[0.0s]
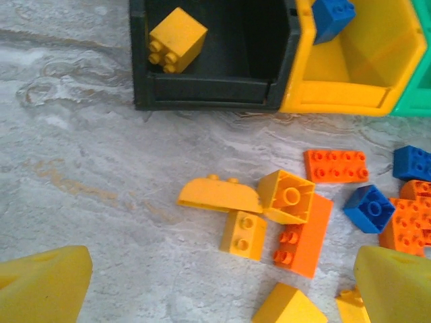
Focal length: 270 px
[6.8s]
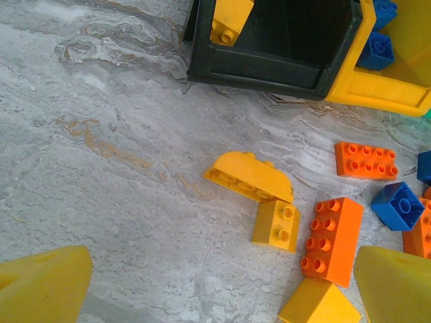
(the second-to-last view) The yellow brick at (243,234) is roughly 3 cm across.
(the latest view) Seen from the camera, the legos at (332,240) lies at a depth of 19 cm.
